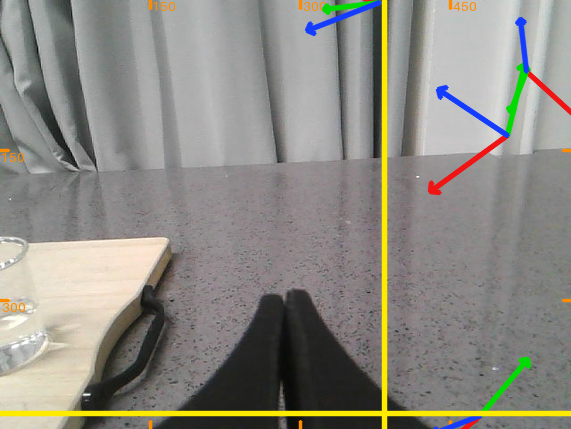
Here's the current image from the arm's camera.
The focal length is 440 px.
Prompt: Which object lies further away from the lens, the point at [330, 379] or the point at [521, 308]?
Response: the point at [521, 308]

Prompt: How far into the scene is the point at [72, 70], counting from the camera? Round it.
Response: roughly 67 cm

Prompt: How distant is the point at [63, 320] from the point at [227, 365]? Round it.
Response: roughly 25 cm

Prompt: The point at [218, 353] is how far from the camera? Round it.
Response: roughly 27 cm

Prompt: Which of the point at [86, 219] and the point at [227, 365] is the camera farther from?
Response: the point at [86, 219]

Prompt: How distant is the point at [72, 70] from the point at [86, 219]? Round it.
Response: roughly 29 cm

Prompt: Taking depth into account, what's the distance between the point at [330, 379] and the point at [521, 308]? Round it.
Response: roughly 28 cm

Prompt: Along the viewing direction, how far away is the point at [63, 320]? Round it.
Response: roughly 28 cm

